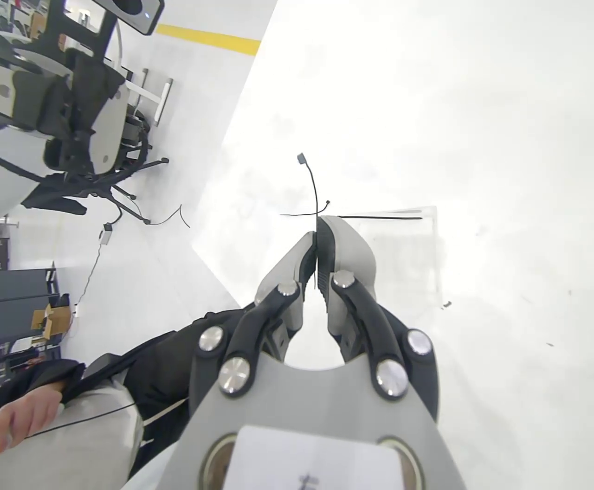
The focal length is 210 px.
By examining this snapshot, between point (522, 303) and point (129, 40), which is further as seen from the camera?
point (129, 40)

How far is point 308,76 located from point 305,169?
15.7 centimetres

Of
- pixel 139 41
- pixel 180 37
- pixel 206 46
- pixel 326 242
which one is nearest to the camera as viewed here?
pixel 326 242

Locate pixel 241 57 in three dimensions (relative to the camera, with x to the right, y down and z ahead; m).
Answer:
(-0.572, -1.329, 1.597)

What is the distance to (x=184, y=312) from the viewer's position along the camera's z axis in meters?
1.720

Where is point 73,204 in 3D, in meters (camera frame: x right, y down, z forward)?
(-2.112, -0.212, 1.802)

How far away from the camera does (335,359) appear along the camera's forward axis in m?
0.270

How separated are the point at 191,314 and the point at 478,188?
200.5cm

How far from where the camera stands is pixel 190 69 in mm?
1934

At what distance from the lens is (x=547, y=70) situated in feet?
0.634

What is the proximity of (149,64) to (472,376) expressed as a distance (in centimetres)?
359.3

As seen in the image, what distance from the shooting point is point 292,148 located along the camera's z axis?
0.339 m

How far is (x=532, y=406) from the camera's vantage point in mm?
176

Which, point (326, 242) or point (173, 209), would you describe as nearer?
point (326, 242)

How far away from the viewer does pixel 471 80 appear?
0.734ft

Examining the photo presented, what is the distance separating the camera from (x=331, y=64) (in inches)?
12.50

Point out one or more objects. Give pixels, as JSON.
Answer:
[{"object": "clear plastic box", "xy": [432, 259]}, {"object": "spare zip tie", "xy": [396, 218]}, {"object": "thin black zip tie", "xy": [316, 196]}]

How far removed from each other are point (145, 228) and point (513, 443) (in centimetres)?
281.4
